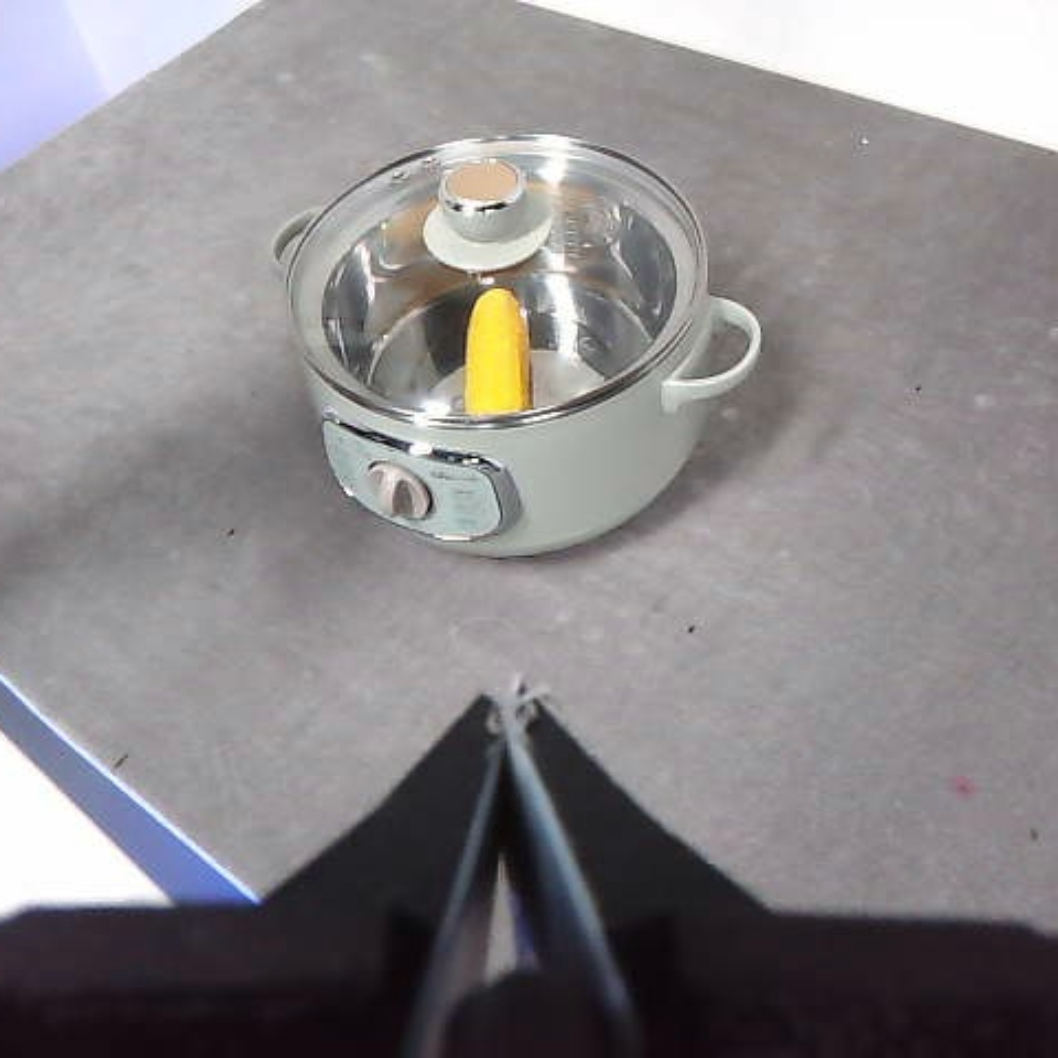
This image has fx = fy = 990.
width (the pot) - 0.24 meters.
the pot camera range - 0.52 meters.
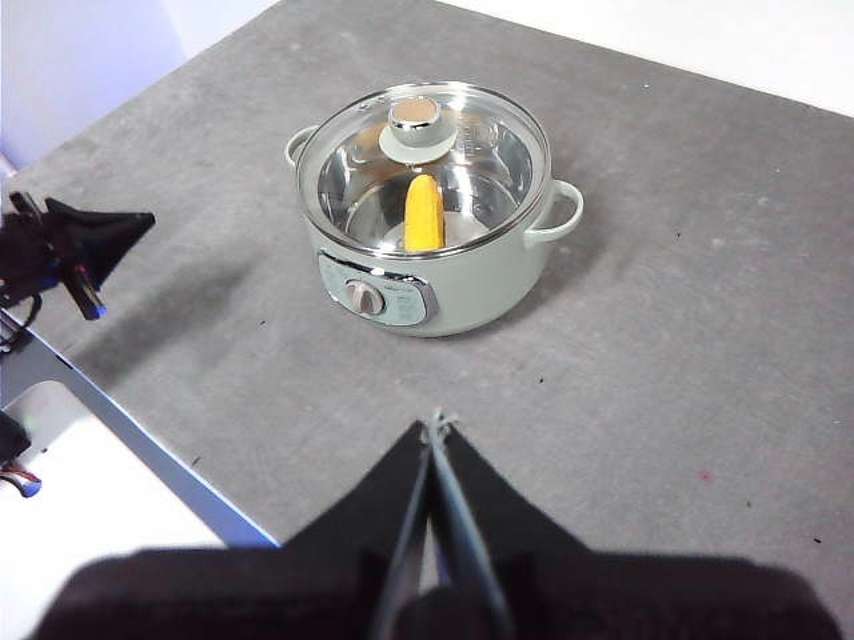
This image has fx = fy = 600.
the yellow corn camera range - 0.60 meters.
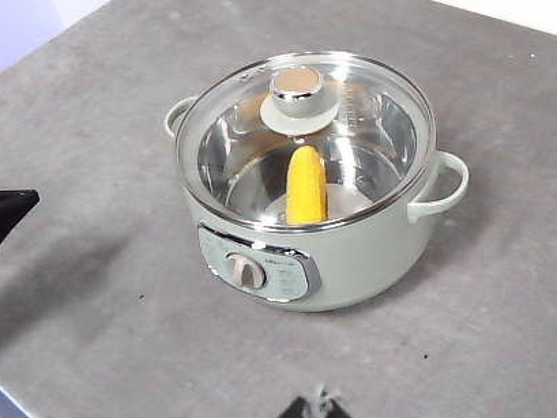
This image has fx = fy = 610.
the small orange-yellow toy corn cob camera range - 0.60 meters.
